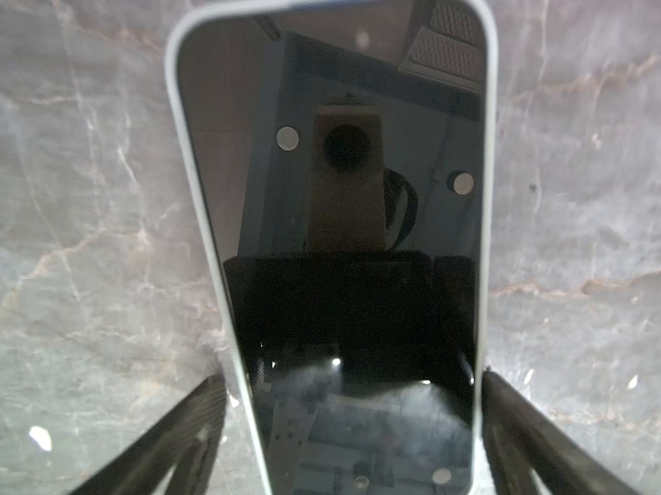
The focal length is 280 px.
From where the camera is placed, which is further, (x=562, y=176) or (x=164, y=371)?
(x=164, y=371)

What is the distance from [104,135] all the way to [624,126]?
0.145 m

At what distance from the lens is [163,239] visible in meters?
0.087

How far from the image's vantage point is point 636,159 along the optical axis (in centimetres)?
7.4

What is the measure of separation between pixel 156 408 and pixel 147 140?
0.085m

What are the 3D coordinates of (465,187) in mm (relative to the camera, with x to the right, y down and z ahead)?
(35, -15, 69)

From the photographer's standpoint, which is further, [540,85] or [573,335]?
[573,335]

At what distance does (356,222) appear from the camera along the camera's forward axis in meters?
0.074

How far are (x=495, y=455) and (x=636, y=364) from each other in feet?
0.216

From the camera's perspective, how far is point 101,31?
2.84 inches

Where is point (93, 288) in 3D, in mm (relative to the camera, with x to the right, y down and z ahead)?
(-73, 12, 93)

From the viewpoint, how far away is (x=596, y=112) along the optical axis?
71mm

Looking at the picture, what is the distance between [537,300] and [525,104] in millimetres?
58

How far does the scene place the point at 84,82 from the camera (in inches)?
2.98

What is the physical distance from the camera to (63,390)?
10.4 cm

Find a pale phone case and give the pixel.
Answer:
(178, 111)

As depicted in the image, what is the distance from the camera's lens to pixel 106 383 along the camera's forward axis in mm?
103
